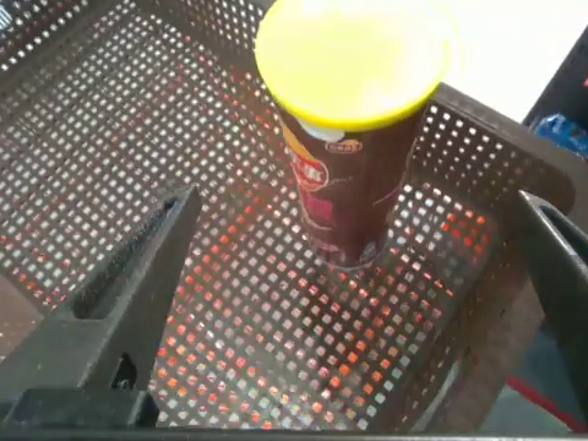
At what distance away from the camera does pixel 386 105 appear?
14.0 centimetres

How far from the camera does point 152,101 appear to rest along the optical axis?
0.405m

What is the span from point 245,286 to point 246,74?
0.675ft

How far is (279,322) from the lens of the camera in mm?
333

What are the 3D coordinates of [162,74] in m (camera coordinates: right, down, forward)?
(-0.131, -0.146, 0.410)

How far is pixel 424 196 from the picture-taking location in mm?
341

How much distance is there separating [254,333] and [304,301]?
4.9 centimetres

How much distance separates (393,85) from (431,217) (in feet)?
0.702

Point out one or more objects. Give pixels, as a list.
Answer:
- can [347,135]

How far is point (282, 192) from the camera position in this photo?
0.360 metres

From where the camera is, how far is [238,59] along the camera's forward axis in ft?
1.303

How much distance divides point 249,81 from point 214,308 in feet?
0.713

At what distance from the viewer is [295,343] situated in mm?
325

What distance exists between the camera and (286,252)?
348 millimetres

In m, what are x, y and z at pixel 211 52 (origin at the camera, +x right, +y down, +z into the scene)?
(-0.081, -0.168, 0.406)
